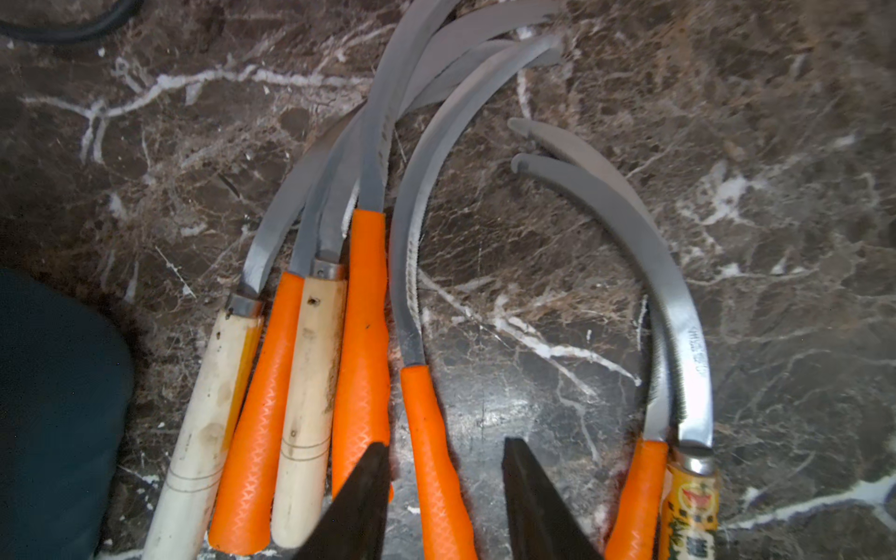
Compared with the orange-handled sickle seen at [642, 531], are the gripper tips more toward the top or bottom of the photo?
The gripper tips are closer to the top edge than the orange-handled sickle seen at [642, 531].
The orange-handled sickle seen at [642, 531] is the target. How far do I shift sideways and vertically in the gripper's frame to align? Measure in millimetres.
Move the gripper 97 mm to the right and 89 mm down.
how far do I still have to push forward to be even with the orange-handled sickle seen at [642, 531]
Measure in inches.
Approx. 1.0 in.
